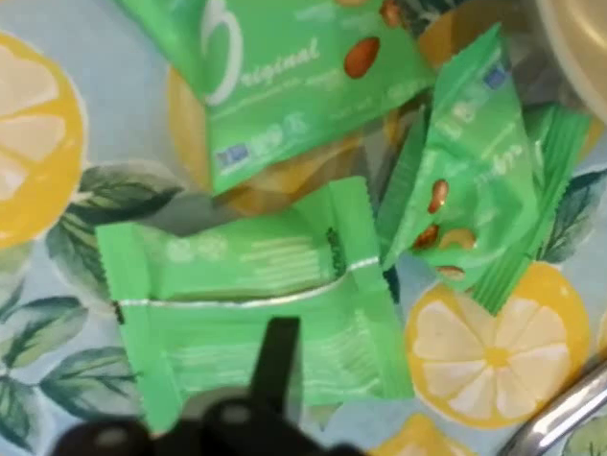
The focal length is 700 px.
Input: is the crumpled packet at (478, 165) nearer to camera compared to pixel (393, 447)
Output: yes
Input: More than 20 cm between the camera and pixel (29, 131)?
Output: yes
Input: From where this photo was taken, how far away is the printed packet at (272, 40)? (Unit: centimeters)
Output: 22.5 cm
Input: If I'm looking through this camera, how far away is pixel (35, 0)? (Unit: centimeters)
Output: 23.7 cm
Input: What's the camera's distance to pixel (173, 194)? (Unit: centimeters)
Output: 25.6 cm
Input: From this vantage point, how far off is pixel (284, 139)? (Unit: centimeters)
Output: 23.4 cm
